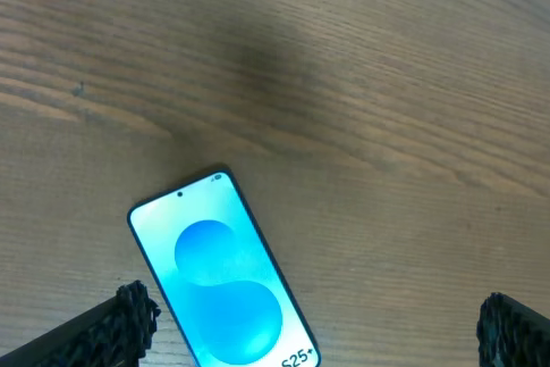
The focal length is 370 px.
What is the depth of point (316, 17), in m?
0.324
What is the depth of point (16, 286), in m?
0.226
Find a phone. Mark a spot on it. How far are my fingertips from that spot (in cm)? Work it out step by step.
Where the fingertips would meet: at (312, 315), depth ~ 9.5 cm
Phone: at (201, 240), depth ~ 25.3 cm
Ahead = object depth - fingertip depth = 25.3 - 9.5 = 15.8 cm
Right of the fingertips ~ -7.8 cm
Down from the fingertips ~ 0.5 cm
Straight-line distance = sqrt(ahead**2 + right**2 + down**2) = sqrt(15.8**2 + (-7.8)**2 + 0.5**2) = 17.6 cm
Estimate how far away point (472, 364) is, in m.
0.302
